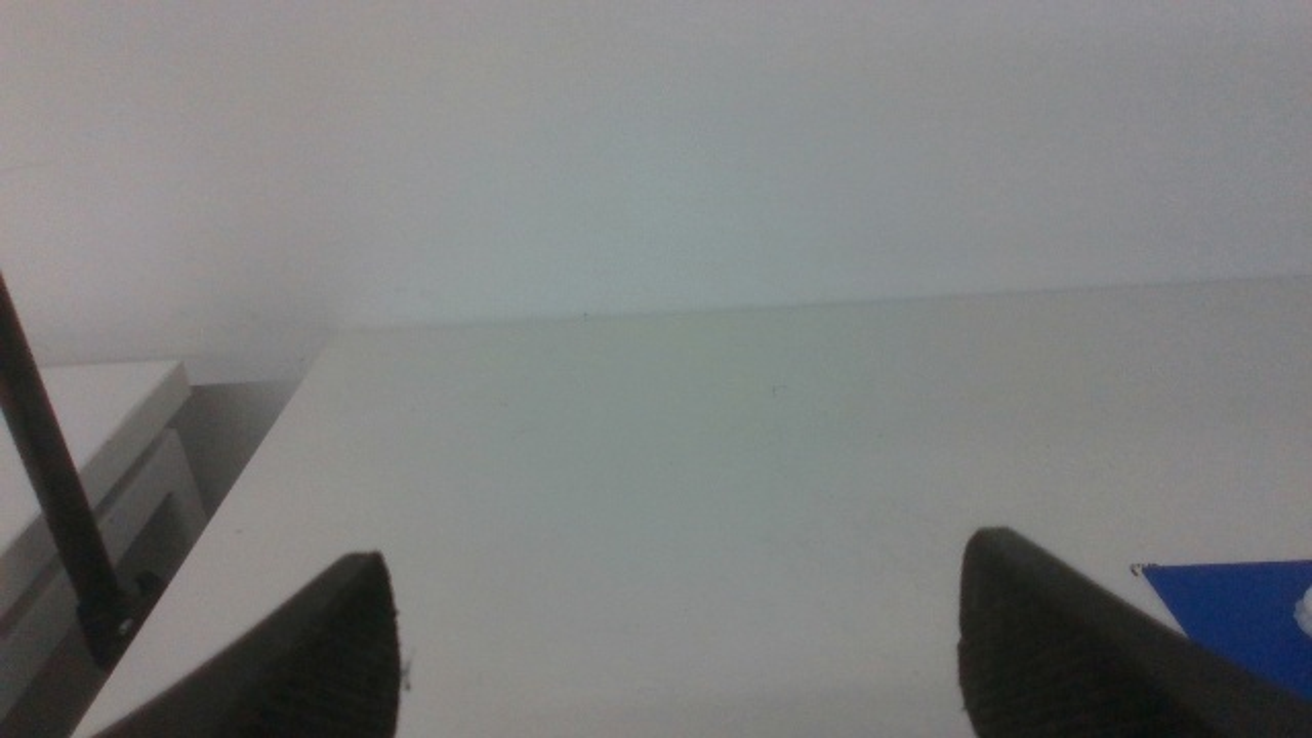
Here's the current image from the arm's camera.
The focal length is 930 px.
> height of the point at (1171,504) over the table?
Its height is 0.0 cm.
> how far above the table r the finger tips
The tips are 17.5 cm up.
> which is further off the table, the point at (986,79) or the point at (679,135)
The point at (986,79) is higher.
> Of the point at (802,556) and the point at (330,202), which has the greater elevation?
The point at (330,202) is higher.
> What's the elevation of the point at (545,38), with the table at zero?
It's 19.1 cm up.
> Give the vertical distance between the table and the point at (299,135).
Its height is 14.1 cm.
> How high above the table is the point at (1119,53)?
Its height is 15.9 cm.
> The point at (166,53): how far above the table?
It's 19.6 cm up.
